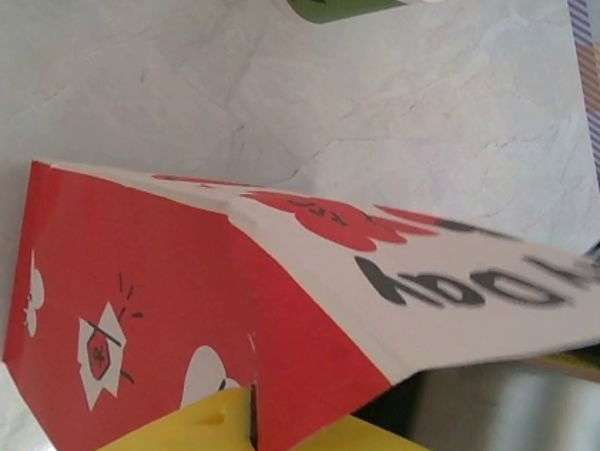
Input: how far away is the spot at (x=401, y=149) from the camera in this shot
[millimetres] Digits only.
Output: 475
Input: Depth comparison between the spot at (x=567, y=247) and the spot at (x=480, y=433): which is farther?
Output: spot at (x=567, y=247)
Input: is the spot at (x=533, y=196) behind the spot at (x=181, y=304) depth-wise
Output: Yes
Input: How far away from the viewer does the spot at (x=292, y=159) sit in millimetres? Digits only.
Output: 401
Input: Quick one: depth of the spot at (x=136, y=330) in millimetres? Digits only.
Output: 150
Input: Q: distance between the spot at (x=567, y=247) and the spot at (x=181, y=304) in millimetres? Digits only.
Output: 629
Input: Now find how far the spot at (x=533, y=196) is from the spot at (x=401, y=149). [millimetres] Digits only.
Output: 216
